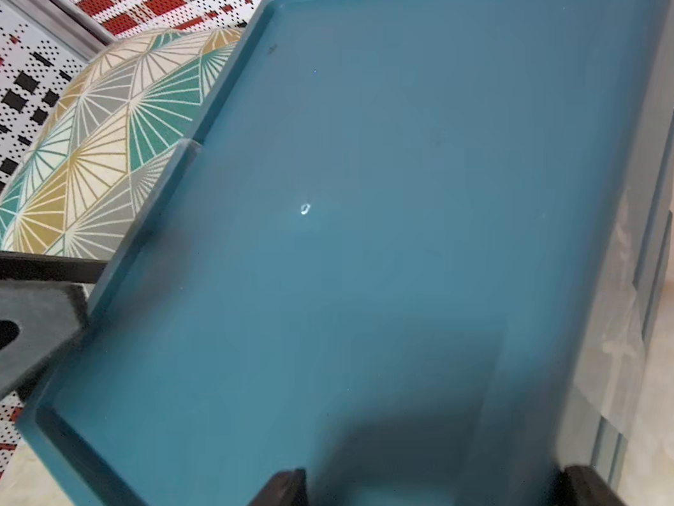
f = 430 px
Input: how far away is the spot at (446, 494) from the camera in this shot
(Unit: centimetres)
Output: 8.3
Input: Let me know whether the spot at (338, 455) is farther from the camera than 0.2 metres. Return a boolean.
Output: False
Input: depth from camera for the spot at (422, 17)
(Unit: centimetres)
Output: 15.3
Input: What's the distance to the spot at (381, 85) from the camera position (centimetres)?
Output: 15.1
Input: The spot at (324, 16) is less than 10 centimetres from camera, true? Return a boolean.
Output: False
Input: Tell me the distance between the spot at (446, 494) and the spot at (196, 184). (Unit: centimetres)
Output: 15.7
